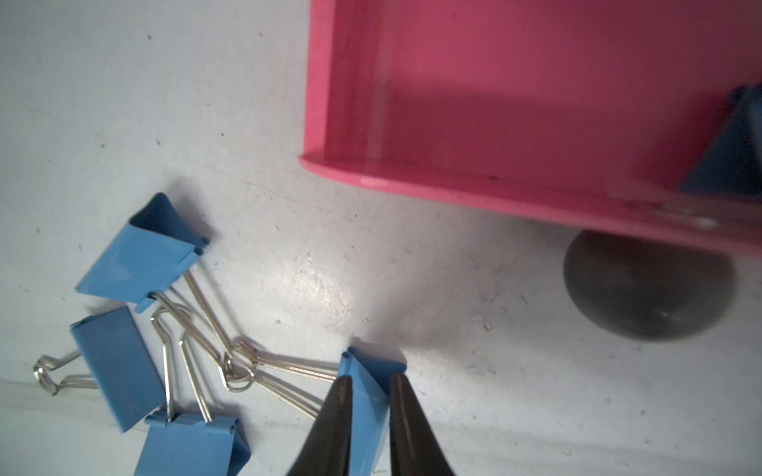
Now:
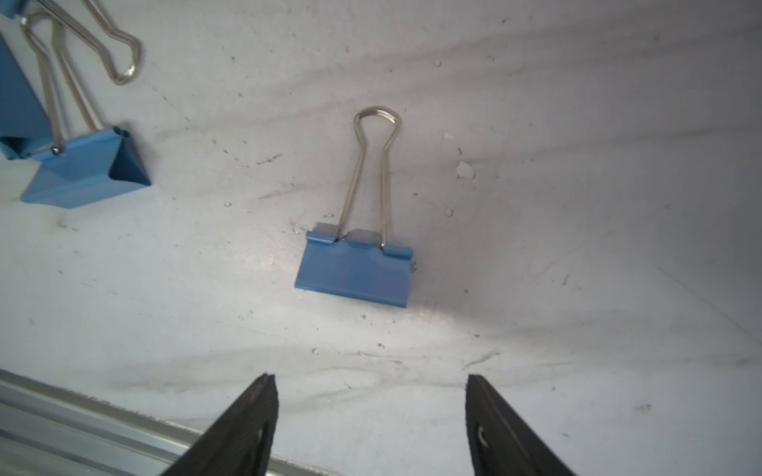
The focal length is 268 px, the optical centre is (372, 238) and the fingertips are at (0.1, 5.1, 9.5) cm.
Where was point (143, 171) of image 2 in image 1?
[247, 448]
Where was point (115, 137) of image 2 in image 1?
[230, 436]
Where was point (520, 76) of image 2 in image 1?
out of view
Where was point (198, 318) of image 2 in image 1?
out of view
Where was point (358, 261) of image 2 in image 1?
out of view
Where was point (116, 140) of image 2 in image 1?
[231, 438]
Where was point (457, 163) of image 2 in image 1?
out of view
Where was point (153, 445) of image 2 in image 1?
out of view
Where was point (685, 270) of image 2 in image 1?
out of view
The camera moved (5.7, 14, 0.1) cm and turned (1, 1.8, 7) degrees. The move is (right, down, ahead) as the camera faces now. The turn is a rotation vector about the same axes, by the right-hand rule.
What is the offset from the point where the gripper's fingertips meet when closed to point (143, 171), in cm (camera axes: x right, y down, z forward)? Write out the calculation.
Same point in image 1: (247, 448)
Lens distortion: small
Without the rotation = (247, 448) rotated by (-1, -1.8, -7) degrees = (262, 473)
Shift in y = 473 − 171 = 302 px
Pixels from centre = 473 − 238 = 235 px
Depth = (focal length × move down − pixels from centre × move ahead) ÷ shift = (268 × 14 − 235 × 0.1) ÷ 302 = (3752 − 23.5) ÷ 302 = 3728.5 ÷ 302 = 12.3 cm
Right of the camera ≈ -10.6 cm
Down from the camera ≈ -2.9 cm
Offset = (right, down, depth) − fingertips = (-10.6, -2.9, 12.3) − (0.1, 5.1, 9.5) = (-10.7, -8.0, 2.8) cm
Between the fingers? no
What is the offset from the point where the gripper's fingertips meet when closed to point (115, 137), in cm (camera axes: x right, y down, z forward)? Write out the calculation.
Same point in image 1: (230, 436)
Lens distortion: small
Without the rotation = (230, 436) rotated by (-1, -1.8, -7) degrees = (243, 464)
Shift in y = 464 − 137 = 327 px
Pixels from centre = 464 − 238 = 226 px
Depth = (focal length × move down − pixels from centre × move ahead) ÷ shift = (268 × 14 − 226 × 0.1) ÷ 327 = (3752 − 22.6) ÷ 327 = 3729.4 ÷ 327 = 11.4 cm
Right of the camera ≈ -11.0 cm
Down from the camera ≈ -4.0 cm
Offset = (right, down, depth) − fingertips = (-11.0, -4.0, 11.4) − (0.1, 5.1, 9.5) = (-11.1, -9.1, 1.9) cm
Between the fingers? no
